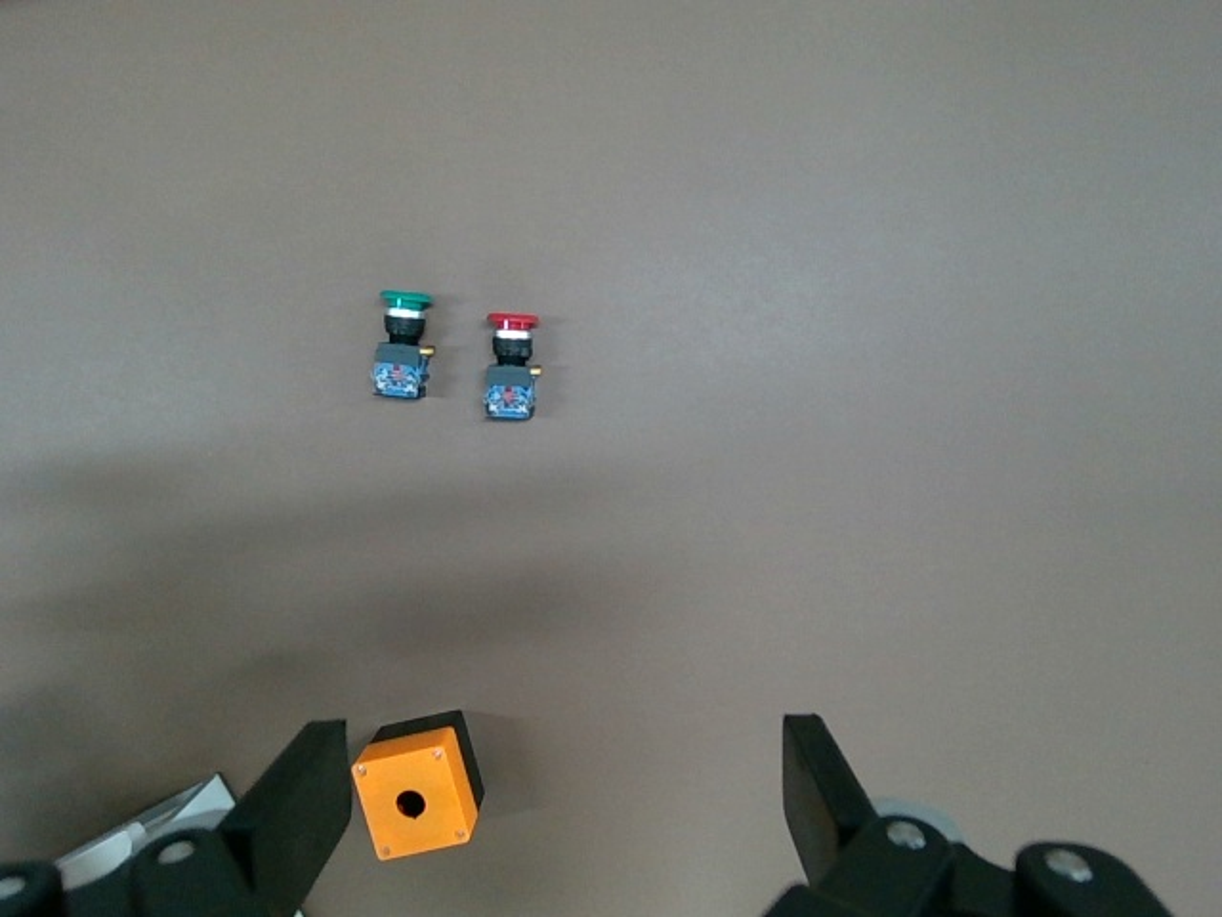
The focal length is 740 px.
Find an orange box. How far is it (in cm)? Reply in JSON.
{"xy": [417, 782], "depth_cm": 54.6}
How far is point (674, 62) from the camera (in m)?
0.544
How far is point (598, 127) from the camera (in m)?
0.550
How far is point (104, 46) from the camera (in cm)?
54.9
